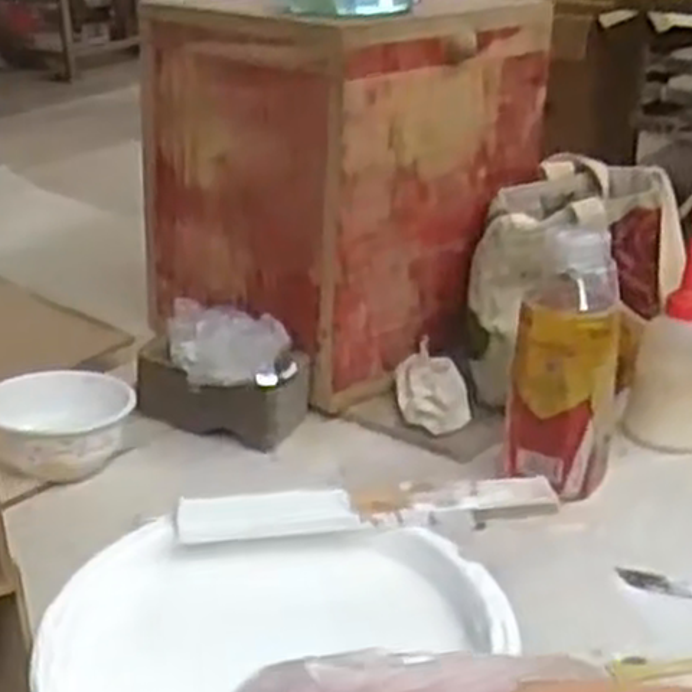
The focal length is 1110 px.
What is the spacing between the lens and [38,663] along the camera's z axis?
0.504 metres

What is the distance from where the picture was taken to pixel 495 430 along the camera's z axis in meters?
0.868

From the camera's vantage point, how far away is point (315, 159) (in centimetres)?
83.5

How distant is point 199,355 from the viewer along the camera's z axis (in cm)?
83.9

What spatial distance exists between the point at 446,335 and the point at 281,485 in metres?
0.216

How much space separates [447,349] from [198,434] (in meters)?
0.223

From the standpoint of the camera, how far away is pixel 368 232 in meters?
0.868

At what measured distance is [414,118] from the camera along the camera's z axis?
87.0cm

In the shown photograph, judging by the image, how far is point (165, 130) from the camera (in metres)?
0.963

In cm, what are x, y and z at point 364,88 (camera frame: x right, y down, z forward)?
(1.3, -19.1, 82.7)

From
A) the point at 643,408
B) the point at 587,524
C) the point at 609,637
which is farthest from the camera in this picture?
the point at 643,408

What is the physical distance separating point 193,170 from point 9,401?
10.61 inches

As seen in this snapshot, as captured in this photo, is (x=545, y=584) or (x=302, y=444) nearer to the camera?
(x=545, y=584)

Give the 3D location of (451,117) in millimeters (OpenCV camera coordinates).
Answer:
(84, -184, 904)

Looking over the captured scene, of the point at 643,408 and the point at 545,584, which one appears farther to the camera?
the point at 643,408

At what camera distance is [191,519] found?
59.6 centimetres

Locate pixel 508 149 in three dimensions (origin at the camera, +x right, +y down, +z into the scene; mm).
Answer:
(137, -169, 968)

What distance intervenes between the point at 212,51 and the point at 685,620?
0.552m

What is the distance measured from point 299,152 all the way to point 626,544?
366 mm

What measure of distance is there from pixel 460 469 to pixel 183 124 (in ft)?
1.235

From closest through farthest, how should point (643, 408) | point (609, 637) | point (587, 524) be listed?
point (609, 637) → point (587, 524) → point (643, 408)

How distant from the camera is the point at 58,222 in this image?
59.64 inches
